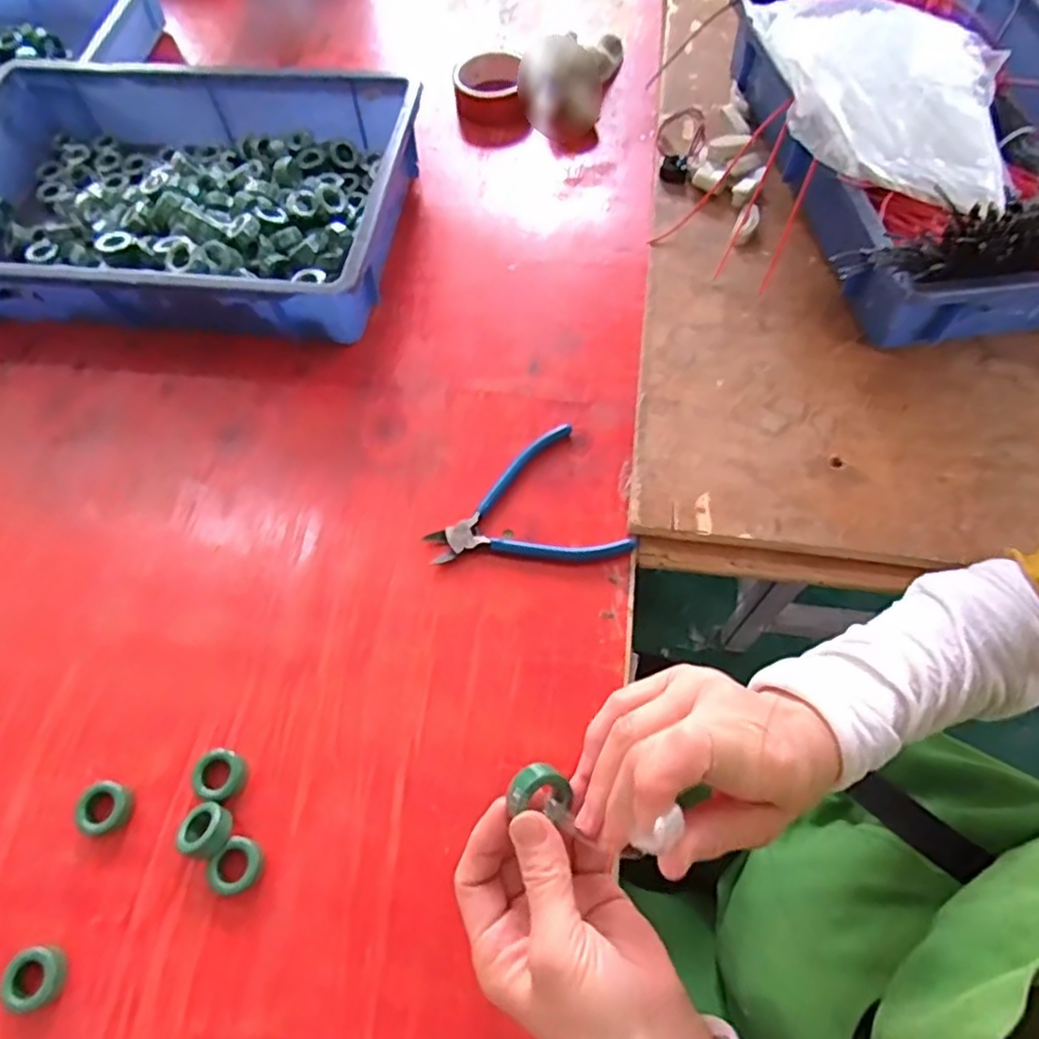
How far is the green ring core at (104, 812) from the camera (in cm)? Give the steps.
Edges: (74, 808), (133, 808)
Actual size across the line of sight ≈ 3.7 cm
Size in pixels = 133 - 74 = 59 px
Focal length ≈ 670 px
Depth = focal length × actual size / size in pixels = 670 × 3.7 / 59 = 42.0 cm
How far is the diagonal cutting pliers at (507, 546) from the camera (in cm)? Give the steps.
Edges: (422, 538), (634, 538)
Actual size across the line of sight ≈ 15.9 cm
Size in pixels = 634 - 422 = 212 px
Depth = focal length × actual size / size in pixels = 670 × 15.9 / 212 = 50.2 cm
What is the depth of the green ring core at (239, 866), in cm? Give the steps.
Edges: (235, 835), (235, 895)
Actual size across the line of sight ≈ 3.6 cm
Size in pixels = 895 - 835 = 60 px
Depth = focal length × actual size / size in pixels = 670 × 3.6 / 60 = 40.2 cm
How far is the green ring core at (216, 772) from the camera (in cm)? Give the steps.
Edges: (191, 776), (248, 776)
Actual size across the line of sight ≈ 3.6 cm
Size in pixels = 248 - 191 = 57 px
Depth = focal length × actual size / size in pixels = 670 × 3.6 / 57 = 42.3 cm
